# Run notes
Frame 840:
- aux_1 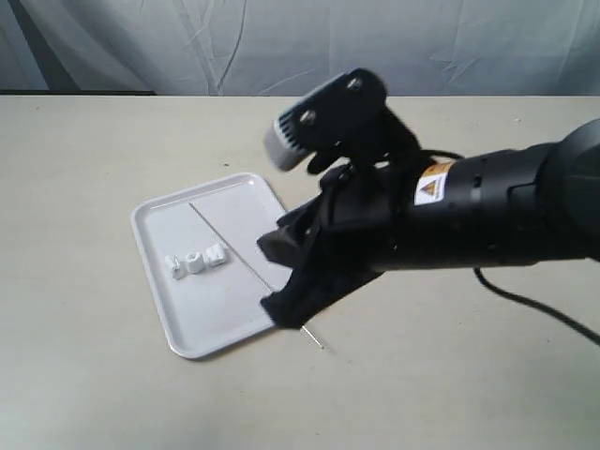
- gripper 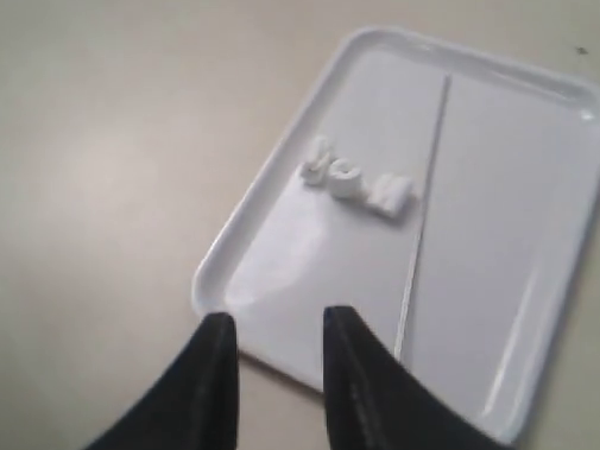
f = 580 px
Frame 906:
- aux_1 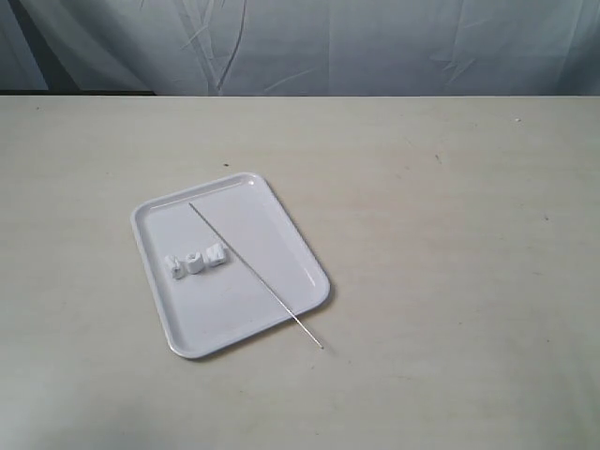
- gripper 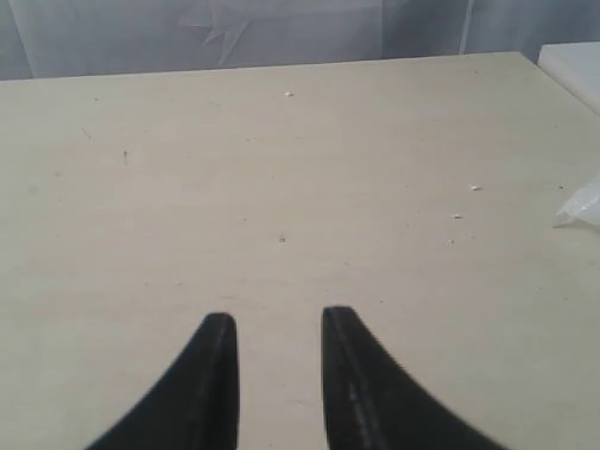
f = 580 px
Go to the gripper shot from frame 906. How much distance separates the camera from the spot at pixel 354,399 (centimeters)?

About 8.5 cm.

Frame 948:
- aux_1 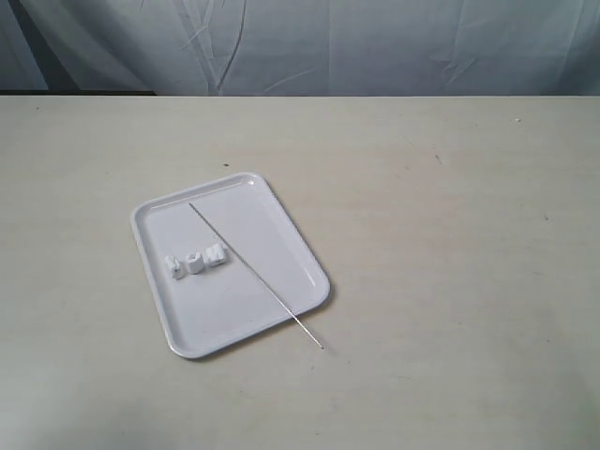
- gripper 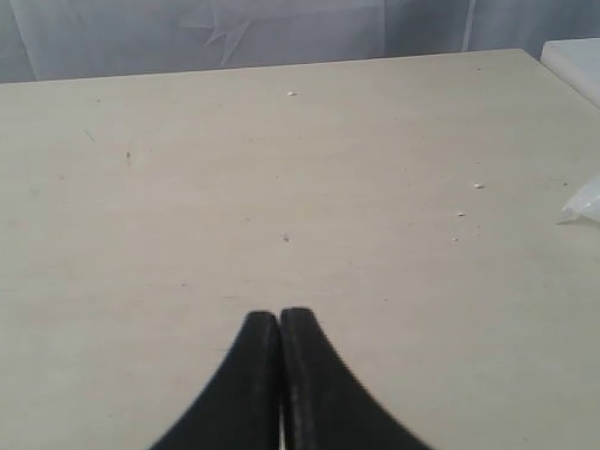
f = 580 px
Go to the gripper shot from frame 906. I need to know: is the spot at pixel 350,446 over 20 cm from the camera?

No.

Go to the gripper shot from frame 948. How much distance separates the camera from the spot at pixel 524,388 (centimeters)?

About 31.6 cm.

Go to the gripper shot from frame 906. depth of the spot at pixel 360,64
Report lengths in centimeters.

About 66.6 cm.

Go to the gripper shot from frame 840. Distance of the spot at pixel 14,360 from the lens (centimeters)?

About 34.8 cm.

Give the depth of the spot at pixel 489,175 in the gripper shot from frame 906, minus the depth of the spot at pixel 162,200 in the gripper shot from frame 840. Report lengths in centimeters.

8.5 cm.

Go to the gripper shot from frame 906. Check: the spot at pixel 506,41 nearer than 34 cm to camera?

No.

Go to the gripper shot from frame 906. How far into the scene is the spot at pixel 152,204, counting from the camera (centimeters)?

About 44.6 cm.

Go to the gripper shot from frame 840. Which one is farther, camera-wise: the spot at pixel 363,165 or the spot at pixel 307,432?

The spot at pixel 363,165.

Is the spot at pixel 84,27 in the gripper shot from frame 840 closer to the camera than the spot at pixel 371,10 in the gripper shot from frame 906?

Yes.

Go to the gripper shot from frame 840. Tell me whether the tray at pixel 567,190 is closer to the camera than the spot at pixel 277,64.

Yes.

